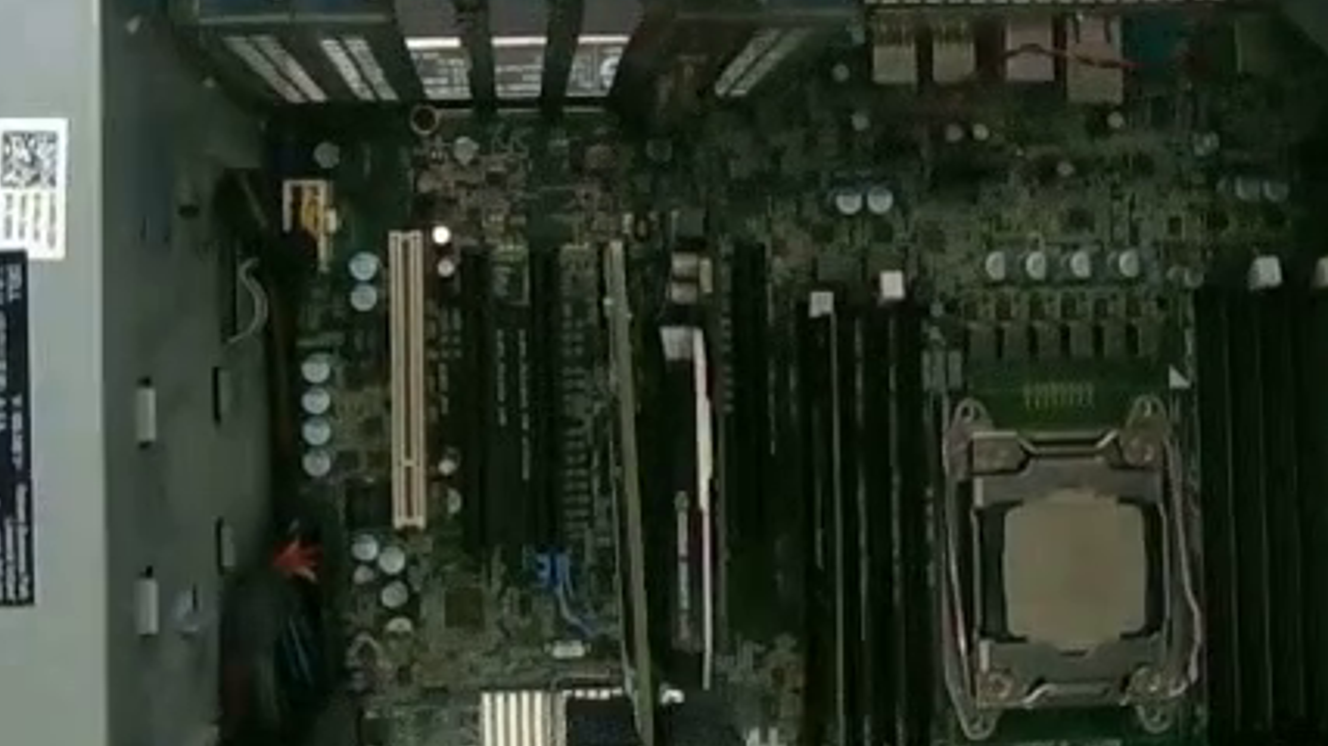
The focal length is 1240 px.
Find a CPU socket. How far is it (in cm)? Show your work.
Pixel: (1065, 554)
Endpoints: (1063, 436), (1072, 706)
Span in the image = sqrt((1072 - 1063)**2 + (706 - 436)**2) = 270 px
Real span ~ 8.1 cm
Distance = focal length * real span / span in the image = 1240 * 8.1 / 270 = 37.2 cm
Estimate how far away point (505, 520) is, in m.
0.368
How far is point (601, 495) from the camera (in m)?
0.369
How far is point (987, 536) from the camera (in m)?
0.370
